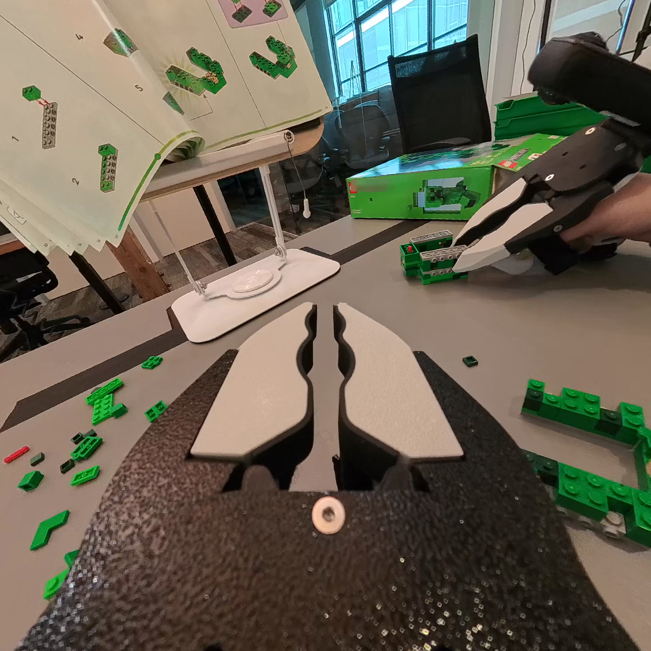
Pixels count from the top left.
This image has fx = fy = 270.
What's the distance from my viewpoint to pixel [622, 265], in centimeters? Depth: 26.2 centimeters.
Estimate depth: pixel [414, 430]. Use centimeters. Looks like 6.9 centimeters.
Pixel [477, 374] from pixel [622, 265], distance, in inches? approx 8.1 inches
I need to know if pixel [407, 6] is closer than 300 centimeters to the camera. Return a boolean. False
